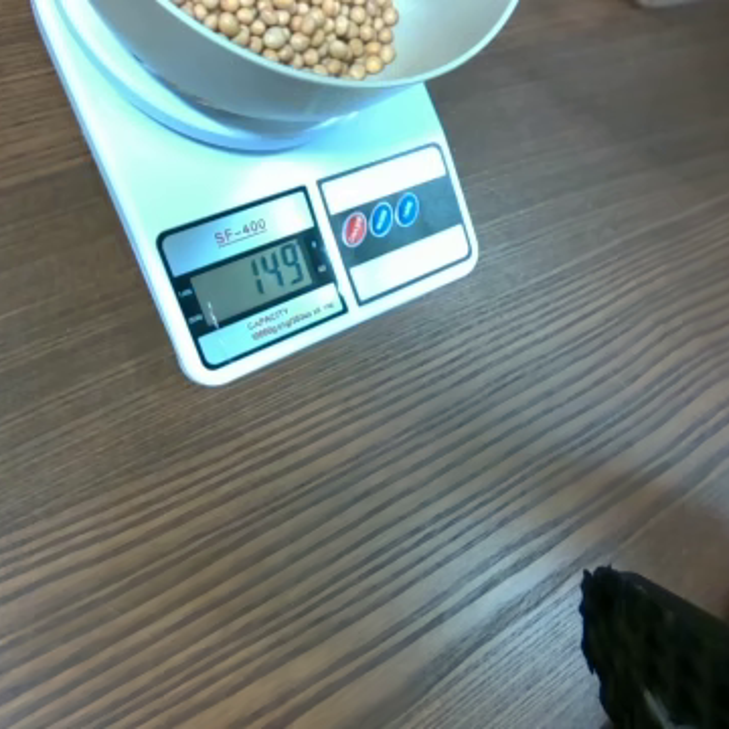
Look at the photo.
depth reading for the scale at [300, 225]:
26.8 centimeters
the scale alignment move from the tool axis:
right 0.3 centimeters, up 0.6 centimeters
